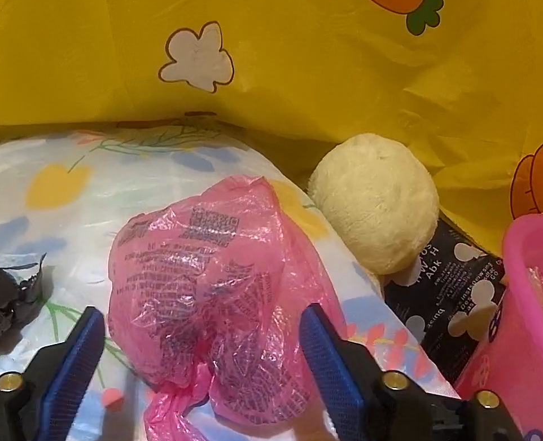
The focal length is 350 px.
Question: The spot at pixel (220, 87) closer than 430 mm to the lens?
Answer: Yep.

Question: The spot at pixel (78, 184) closer than 520 mm to the lens?
Answer: Yep.

Question: The spot at pixel (161, 103) closer than 100 mm to the lens?
Answer: Nope.

Question: The spot at pixel (74, 26) closer than 140 mm to the lens?
Answer: Nope.

Question: The spot at pixel (78, 158) closer than 500 mm to the lens?
Answer: Yep.

Question: The spot at pixel (298, 261) closer than 270 mm to the lens?
Answer: Yep.

Question: Can you tell how far the spot at pixel (486, 109) is from the camera? A rough figure will do.
Answer: 392 mm.

